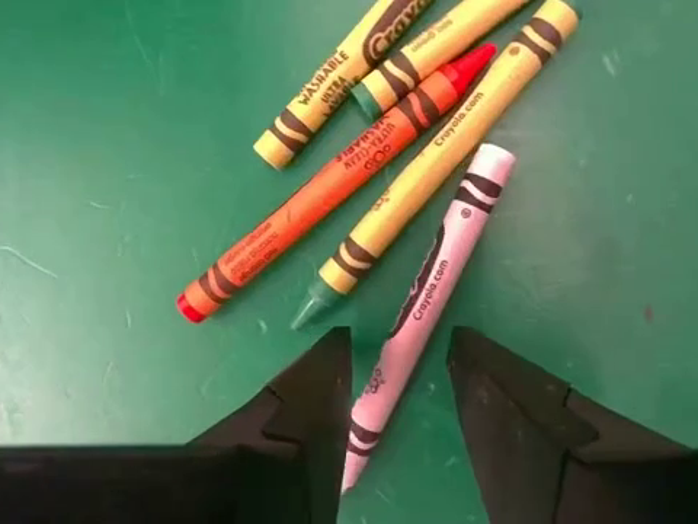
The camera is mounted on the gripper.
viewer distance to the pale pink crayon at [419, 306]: 10 cm
